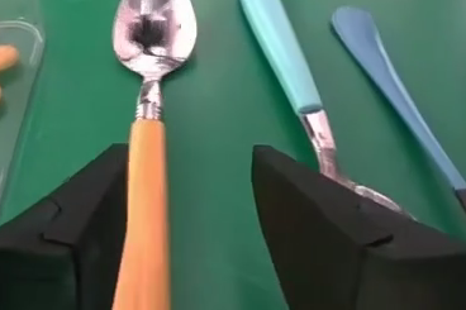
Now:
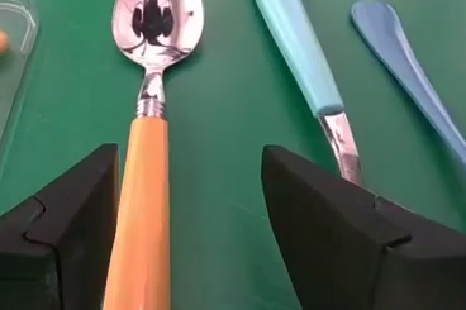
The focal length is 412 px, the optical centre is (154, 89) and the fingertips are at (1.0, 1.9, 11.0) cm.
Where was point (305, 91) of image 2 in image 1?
[288, 93]
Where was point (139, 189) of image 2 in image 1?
[140, 189]
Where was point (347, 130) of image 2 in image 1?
[326, 127]
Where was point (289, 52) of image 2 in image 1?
[274, 58]
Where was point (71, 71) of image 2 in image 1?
[76, 81]
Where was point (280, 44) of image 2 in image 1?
[266, 52]
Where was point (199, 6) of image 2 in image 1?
[191, 19]
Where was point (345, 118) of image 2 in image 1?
[324, 115]
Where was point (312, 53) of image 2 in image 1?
[294, 59]
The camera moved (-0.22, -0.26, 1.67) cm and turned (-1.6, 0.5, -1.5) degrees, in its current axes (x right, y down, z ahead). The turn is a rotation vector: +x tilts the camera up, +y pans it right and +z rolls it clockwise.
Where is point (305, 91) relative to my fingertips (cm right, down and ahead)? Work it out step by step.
Same point in image 1: (288, 93)
Lens distortion: small
Corrected for the turn = (288, 93) rotated by (1.6, -0.5, 1.5) degrees = (284, 85)
Parallax in x = 284 - 305 = -21 px
Pixels from centre = 284 - 154 = 130 px
Depth = (focal length · move right - pixels from centre · move ahead) / parallax = (412 · (-0.22) - 130 · 1.67) / (-21) = (-90.64 - 217.1) / (-21) = -307.74 / (-21) = 14.7 cm
Right of the camera = (x - centre x) · depth / focal length = (305 - 154) · 14.7 / 412 = 5.4 cm
Down from the camera = (y - centre y) · depth / focal length = (91 - 89) · 14.7 / 412 = 0.1 cm
Offset = (right, down, depth) - fingertips = (5.4, 0.1, 14.7) - (1.0, 1.9, 11.0) = (4.4, -1.8, 3.7) cm
Between the fingers? no
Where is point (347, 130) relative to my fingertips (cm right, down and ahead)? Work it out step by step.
Same point in image 1: (326, 127)
Lens distortion: small
Corrected for the turn = (326, 127) rotated by (1.6, -0.5, 1.5) degrees = (321, 120)
Parallax in x = 321 - 347 = -26 px
Pixels from centre = 321 - 154 = 167 px
Depth = (focal length · move right - pixels from centre · move ahead) / parallax = (412 · (-0.22) - 167 · 1.67) / (-26) = (-90.64 - 278.89) / (-26) = -369.53 / (-26) = 14.2 cm
Right of the camera = (x - centre x) · depth / focal length = (347 - 154) · 14.2 / 412 = 6.7 cm
Down from the camera = (y - centre y) · depth / focal length = (130 - 89) · 14.2 / 412 = 1.4 cm
Offset = (right, down, depth) - fingertips = (6.7, 1.4, 14.2) - (1.0, 1.9, 11.0) = (5.7, -0.5, 3.2) cm
Between the fingers? no
